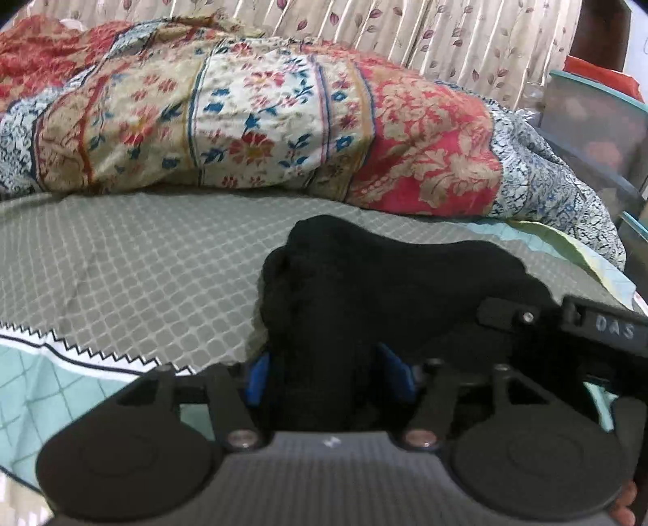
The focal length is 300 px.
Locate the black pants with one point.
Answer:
(364, 283)

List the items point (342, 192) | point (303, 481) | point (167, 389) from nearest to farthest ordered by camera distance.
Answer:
point (303, 481)
point (167, 389)
point (342, 192)

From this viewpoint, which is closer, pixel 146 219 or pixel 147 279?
pixel 147 279

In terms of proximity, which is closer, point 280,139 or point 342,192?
point 280,139

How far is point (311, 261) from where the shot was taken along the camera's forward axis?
6.12 inches

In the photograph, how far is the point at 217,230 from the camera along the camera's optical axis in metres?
0.248

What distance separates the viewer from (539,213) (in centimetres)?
45.4

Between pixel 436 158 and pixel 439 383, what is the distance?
1.094ft

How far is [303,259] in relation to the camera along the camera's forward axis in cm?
15.6

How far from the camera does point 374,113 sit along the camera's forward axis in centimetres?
29.4

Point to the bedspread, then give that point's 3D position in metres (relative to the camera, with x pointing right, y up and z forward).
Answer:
(141, 275), at (-0.136, 0.003, 0.187)

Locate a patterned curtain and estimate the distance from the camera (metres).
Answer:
(445, 36), 0.736 metres

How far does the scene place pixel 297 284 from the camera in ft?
0.487

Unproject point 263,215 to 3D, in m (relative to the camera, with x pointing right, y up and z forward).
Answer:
(-0.065, 0.062, 0.282)

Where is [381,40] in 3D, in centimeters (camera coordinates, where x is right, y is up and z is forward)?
(16.1, 77.8, 74.7)

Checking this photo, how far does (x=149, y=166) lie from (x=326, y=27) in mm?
827

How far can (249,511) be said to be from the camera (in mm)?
39

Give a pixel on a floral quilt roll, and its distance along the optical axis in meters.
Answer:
(263, 121), 0.265 meters

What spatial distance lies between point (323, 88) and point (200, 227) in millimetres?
197

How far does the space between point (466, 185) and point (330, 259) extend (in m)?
0.303

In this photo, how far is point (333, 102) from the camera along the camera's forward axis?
0.281 meters
